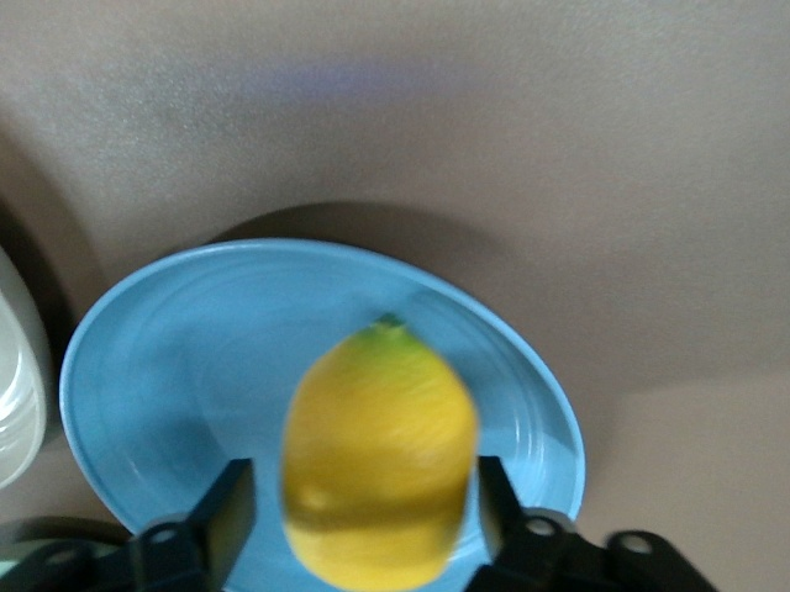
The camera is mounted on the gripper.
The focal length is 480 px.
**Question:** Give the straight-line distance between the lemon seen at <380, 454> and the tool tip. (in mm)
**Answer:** 32 millimeters

